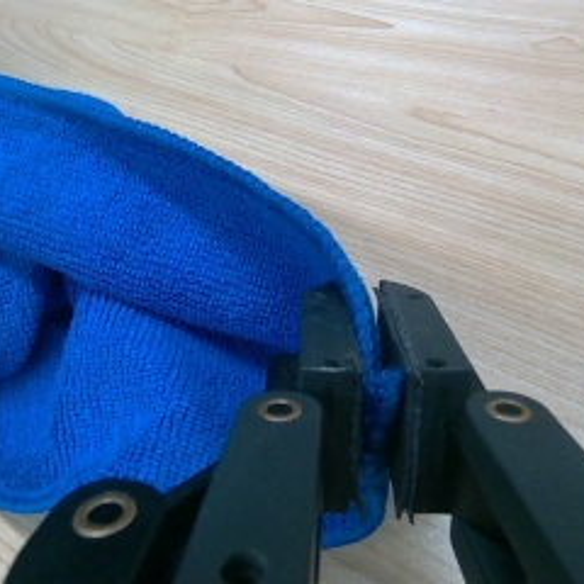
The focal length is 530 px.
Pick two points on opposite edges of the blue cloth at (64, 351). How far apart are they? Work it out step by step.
True span ~ 9.6 cm
Opposite edges: (17, 510), (134, 123)
Span in pixels = sqrt((134 - 17)**2 + (510 - 123)**2) = 404 px
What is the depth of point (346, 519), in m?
0.101
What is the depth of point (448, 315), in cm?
15.4
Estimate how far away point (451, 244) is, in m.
0.168
